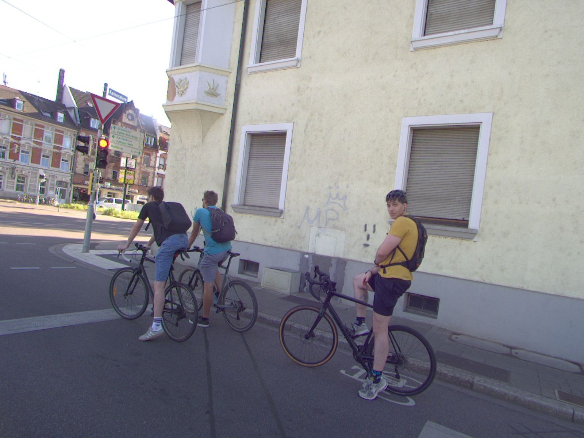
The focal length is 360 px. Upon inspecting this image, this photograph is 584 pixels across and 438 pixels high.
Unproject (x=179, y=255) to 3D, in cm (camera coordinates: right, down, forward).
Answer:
(-138, 43, 447)

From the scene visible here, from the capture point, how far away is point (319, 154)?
7.70m

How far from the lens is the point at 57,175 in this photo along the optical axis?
5407 centimetres

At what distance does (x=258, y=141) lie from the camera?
8912 mm

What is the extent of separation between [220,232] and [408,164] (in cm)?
389

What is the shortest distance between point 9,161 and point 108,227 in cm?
3941

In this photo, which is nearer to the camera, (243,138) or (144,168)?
(243,138)

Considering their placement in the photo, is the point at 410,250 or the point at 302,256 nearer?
the point at 410,250

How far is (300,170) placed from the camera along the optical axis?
7983mm

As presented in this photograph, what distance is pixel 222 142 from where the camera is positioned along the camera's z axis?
9.36 meters

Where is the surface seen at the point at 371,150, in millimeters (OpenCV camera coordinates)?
(1569, -1299, 7108)

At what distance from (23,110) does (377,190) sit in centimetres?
5916

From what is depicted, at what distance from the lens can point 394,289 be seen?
340 cm

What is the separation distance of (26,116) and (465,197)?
59.7 metres

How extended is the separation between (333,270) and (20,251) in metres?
8.02

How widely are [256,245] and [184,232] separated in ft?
13.3

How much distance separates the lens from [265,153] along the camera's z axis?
28.8ft

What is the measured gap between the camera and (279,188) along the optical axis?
8.47 metres

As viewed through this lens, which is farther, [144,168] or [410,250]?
[144,168]

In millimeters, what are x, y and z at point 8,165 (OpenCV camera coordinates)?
(-37405, -6739, 49222)

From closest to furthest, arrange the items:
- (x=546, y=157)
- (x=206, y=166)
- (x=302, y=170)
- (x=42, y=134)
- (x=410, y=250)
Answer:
(x=410, y=250) → (x=546, y=157) → (x=302, y=170) → (x=206, y=166) → (x=42, y=134)

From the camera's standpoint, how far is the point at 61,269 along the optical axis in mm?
7903

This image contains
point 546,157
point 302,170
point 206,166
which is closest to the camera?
point 546,157
